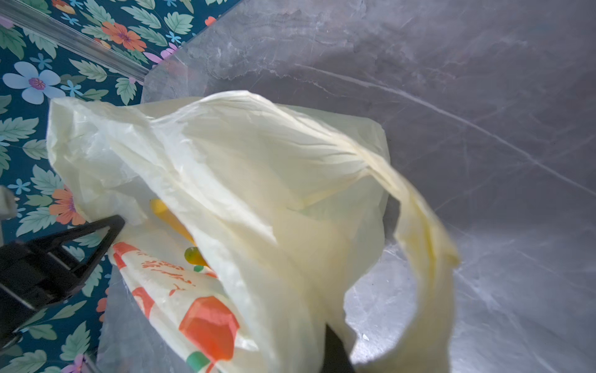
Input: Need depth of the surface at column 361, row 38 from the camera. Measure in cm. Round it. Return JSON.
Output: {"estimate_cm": 24}
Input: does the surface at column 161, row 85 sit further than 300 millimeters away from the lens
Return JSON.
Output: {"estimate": true}
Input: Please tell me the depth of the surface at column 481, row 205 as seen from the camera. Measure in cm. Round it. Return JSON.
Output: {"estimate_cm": 16}
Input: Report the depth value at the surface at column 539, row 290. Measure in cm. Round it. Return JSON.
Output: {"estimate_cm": 14}
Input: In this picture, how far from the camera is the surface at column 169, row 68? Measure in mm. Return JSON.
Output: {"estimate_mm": 520}
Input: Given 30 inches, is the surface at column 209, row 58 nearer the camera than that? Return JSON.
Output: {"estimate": true}
